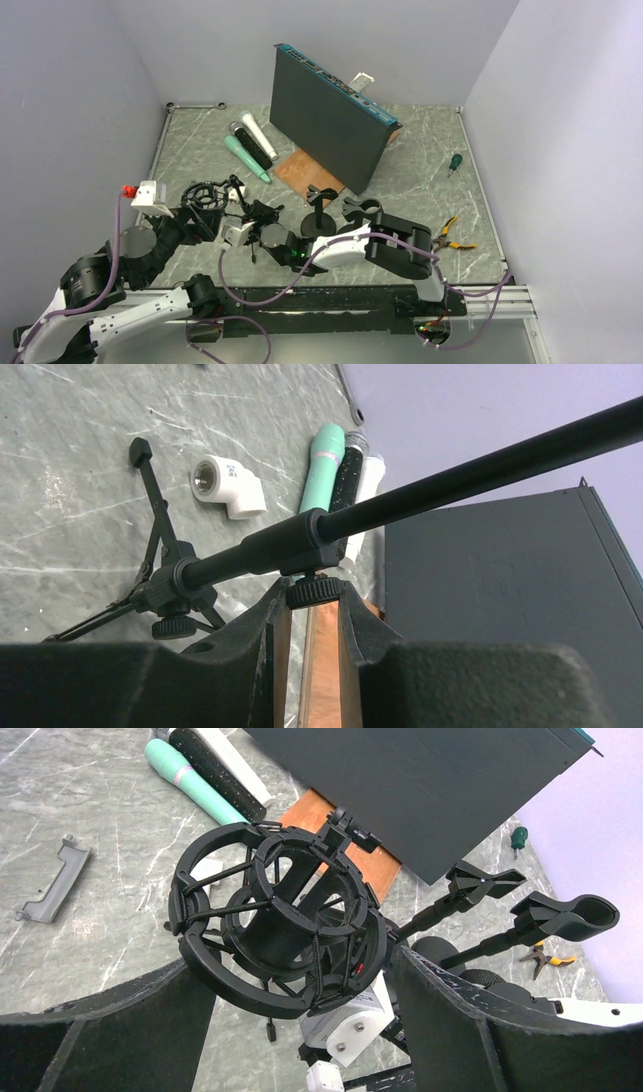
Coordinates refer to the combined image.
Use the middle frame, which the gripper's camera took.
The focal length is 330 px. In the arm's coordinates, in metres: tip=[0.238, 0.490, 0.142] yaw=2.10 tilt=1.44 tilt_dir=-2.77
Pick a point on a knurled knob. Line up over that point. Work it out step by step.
Knurled knob: at (314, 590)
Where the gripper would land: (162, 629)
Error right in the picture ≈ -0.016 m (as if seen from straight overhead; perspective puts the point's pixel right of the landing spot)
Error up in the picture ≈ -0.010 m (as if seen from straight overhead; perspective puts the point's pixel above the landing spot)
Picture right, in the arm's axes = (cos(yaw), sin(yaw)) = (cos(2.10), sin(2.10)) = (-0.505, 0.863)
Picture up, in the arm's axes = (-sin(yaw), cos(yaw)) = (-0.863, -0.505)
Move = error right * picture right + error up * picture up = -0.016 * (-0.505, 0.863) + (-0.010) * (-0.863, -0.505) = (0.017, -0.009) m
Target = tip + move = (0.238, 0.490) + (0.017, -0.009) = (0.255, 0.481) m
Length of the move = sqrt(0.017^2 + (-0.009)^2) = 0.019 m
Lined up already (within 0.02 m)? 0.019 < 0.02, so yes
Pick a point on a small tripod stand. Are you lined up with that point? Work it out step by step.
Small tripod stand: at (163, 584)
Where the gripper would land: (162, 629)
Error right in the picture ≈ -0.035 m
Error up in the picture ≈ 0.007 m
Picture right, in the arm's axes = (cos(yaw), sin(yaw)) = (cos(2.10), sin(2.10)) = (-0.505, 0.863)
Picture up, in the arm's axes = (-sin(yaw), cos(yaw)) = (-0.863, -0.505)
Move = error right * picture right + error up * picture up = -0.035 * (-0.505, 0.863) + 0.007 * (-0.863, -0.505) = (0.012, -0.034) m
Target = tip + move = (0.238, 0.490) + (0.012, -0.034) = (0.250, 0.456) m
Length of the move = sqrt(0.012^2 + (-0.034)^2) = 0.036 m
Lined up (within 0.02 m)? 0.036 >= 0.02, so no
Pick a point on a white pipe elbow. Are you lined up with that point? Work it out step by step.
White pipe elbow: at (228, 486)
Where the gripper would land: (162, 629)
Error right in the picture ≈ 0.009 m
Error up in the picture ≈ 0.111 m
Picture right, in the arm's axes = (cos(yaw), sin(yaw)) = (cos(2.10), sin(2.10)) = (-0.505, 0.863)
Picture up, in the arm's axes = (-sin(yaw), cos(yaw)) = (-0.863, -0.505)
Move = error right * picture right + error up * picture up = 0.009 * (-0.505, 0.863) + 0.111 * (-0.863, -0.505) = (-0.100, -0.048) m
Target = tip + move = (0.238, 0.490) + (-0.100, -0.048) = (0.138, 0.442) m
Length of the move = sqrt((-0.100)^2 + (-0.048)^2) = 0.111 m
Lined up (within 0.02 m)? 0.111 >= 0.02, so no
